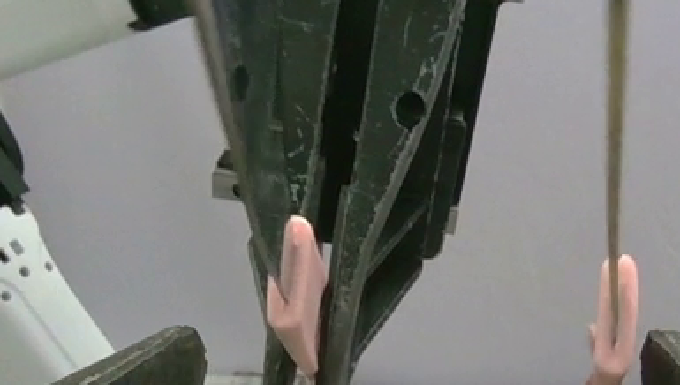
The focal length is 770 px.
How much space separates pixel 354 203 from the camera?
0.192 metres

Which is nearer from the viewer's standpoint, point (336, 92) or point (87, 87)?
point (336, 92)

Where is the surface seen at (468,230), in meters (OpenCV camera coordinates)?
(0.123, 0.036, 0.717)

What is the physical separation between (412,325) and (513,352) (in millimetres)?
108

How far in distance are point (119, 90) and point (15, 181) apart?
268 millimetres

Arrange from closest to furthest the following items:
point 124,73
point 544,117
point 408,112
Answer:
point 408,112 → point 544,117 → point 124,73

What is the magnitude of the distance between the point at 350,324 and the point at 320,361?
0.038ft

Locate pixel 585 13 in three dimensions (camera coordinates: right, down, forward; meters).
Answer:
(0.203, -0.148, 0.623)

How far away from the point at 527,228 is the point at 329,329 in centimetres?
54.9

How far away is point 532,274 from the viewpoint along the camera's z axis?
2.380 feet

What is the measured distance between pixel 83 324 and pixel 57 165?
32.7 cm

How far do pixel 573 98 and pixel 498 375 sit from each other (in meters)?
0.304

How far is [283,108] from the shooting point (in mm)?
197

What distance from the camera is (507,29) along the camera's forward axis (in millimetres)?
638

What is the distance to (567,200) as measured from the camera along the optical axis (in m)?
0.689

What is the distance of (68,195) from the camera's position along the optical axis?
30.68 inches

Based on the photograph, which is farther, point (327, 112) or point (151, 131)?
point (151, 131)

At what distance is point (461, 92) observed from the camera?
226 mm

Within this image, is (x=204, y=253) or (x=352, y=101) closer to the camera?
(x=352, y=101)

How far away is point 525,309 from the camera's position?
742 mm

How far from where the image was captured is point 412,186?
228mm

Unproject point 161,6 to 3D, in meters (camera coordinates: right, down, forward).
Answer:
(-0.068, -0.072, 0.317)

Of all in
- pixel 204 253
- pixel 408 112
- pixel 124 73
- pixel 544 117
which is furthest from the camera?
pixel 204 253
